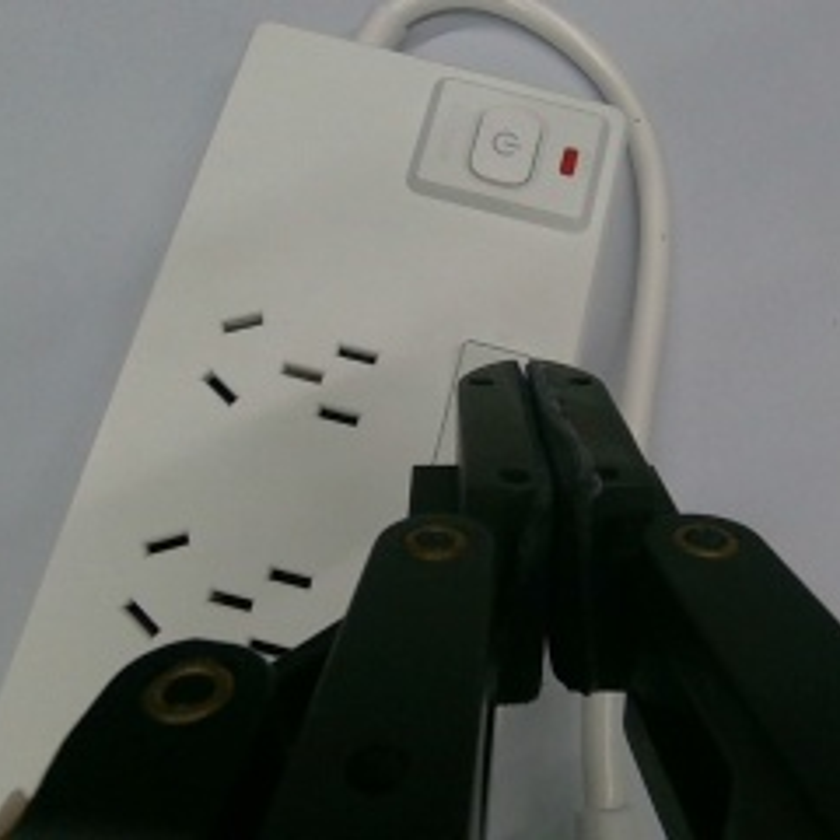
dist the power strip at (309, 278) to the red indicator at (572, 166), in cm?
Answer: They're about 5.8 cm apart.
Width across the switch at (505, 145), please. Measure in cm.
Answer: I'd put it at 1.4 cm.
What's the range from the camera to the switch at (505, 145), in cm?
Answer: Looks like 15.7 cm.
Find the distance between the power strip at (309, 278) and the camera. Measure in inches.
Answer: Around 5.9 in.
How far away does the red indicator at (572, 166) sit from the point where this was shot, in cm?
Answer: It's roughly 15.7 cm from the lens.
